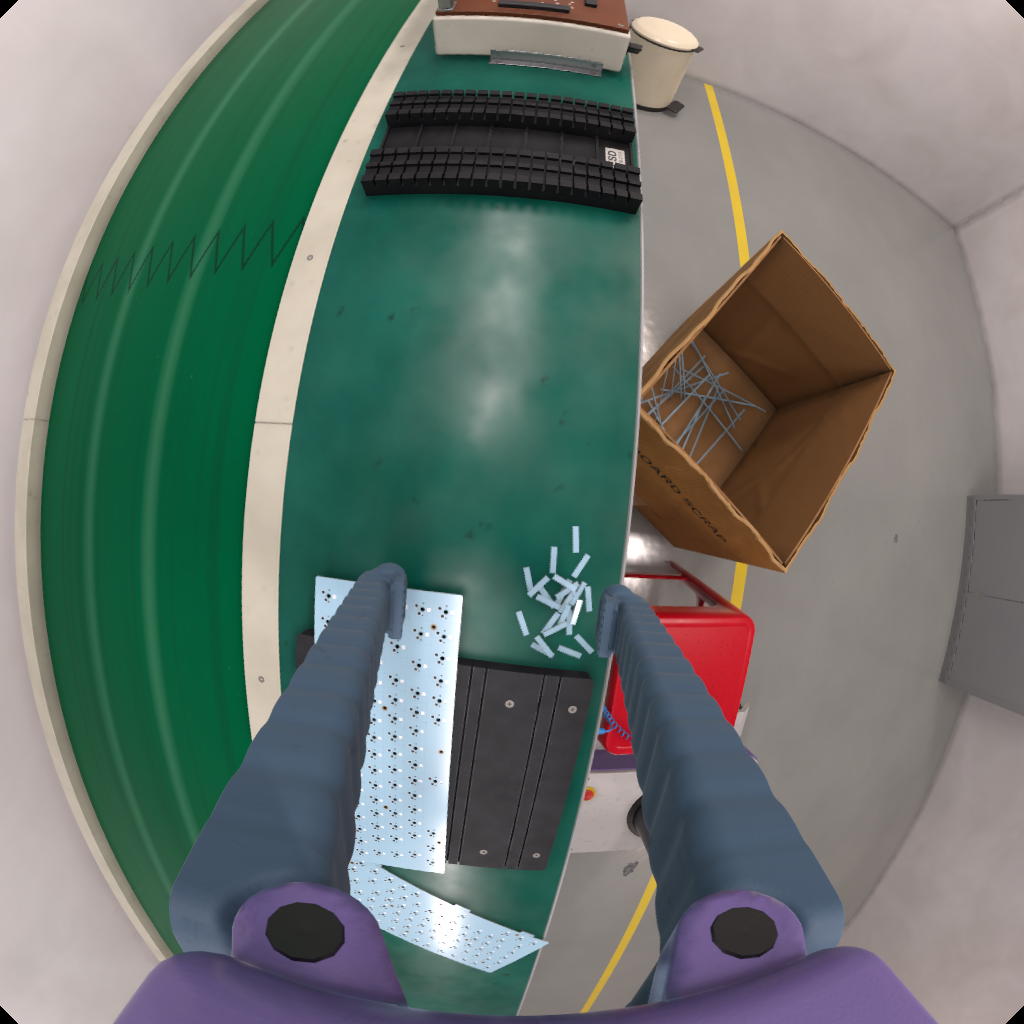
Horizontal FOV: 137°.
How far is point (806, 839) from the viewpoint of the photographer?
1189mm

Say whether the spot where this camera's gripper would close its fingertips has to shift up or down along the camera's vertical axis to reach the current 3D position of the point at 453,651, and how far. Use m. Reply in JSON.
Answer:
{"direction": "down", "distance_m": 0.045}

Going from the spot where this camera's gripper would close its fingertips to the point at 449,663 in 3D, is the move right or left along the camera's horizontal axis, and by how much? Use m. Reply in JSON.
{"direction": "left", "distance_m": 0.044}

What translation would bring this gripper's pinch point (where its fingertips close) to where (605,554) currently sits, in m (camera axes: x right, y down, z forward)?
(0.087, -0.032, 0.065)

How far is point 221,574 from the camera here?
13.89 inches

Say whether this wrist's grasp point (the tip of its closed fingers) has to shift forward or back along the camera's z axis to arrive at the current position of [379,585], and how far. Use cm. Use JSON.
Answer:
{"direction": "back", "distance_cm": 4.5}

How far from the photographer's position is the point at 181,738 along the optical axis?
35.2 centimetres

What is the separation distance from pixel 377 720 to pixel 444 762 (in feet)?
0.23

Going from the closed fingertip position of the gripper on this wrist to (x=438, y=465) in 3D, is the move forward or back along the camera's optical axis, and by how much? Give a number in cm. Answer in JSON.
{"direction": "forward", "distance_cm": 5.8}

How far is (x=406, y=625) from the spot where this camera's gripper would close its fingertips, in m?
0.09

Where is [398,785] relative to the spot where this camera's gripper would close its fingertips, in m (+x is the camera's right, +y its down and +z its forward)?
(-0.099, 0.187, 0.039)

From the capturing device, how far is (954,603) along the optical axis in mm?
1204

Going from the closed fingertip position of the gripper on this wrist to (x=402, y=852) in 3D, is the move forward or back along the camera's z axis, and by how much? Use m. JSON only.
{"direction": "forward", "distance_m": 0.041}

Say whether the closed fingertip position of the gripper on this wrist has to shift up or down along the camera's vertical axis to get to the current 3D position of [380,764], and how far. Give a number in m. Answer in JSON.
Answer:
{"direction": "down", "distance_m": 0.163}

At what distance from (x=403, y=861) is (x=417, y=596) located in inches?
11.93

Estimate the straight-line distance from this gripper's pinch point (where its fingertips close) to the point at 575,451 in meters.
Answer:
0.15

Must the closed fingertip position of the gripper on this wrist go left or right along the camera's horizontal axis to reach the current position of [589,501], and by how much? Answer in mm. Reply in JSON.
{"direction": "right", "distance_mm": 72}

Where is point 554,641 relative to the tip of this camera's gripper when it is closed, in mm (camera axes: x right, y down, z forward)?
(44, 44, 64)

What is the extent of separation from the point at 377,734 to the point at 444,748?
0.06m

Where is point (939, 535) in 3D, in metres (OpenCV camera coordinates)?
(1.841, 0.101, 1.188)
